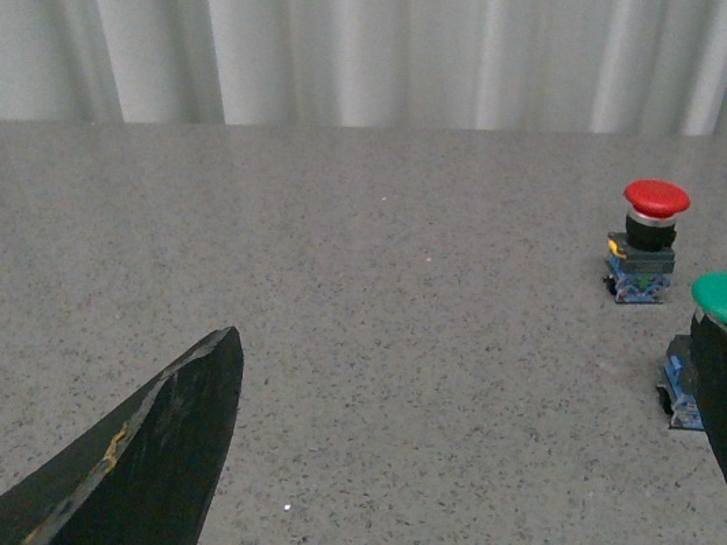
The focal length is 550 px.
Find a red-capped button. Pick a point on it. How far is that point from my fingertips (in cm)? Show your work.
Where the fingertips would meet: pixel (462, 324), depth: about 10.2 cm
Red-capped button: pixel (658, 200), depth: about 32.9 cm
Ahead = object depth - fingertip depth = 32.9 - 10.2 = 22.7 cm
Right of the fingertips: about 14.2 cm
Down from the fingertips: about -3.4 cm
Distance = sqrt(ahead^2 + right^2 + down^2) = sqrt(22.7^2 + 14.2^2 + (-3.4)^2) = 27.0 cm
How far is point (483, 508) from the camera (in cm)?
23.6
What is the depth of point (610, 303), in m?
0.362
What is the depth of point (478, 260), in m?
0.407
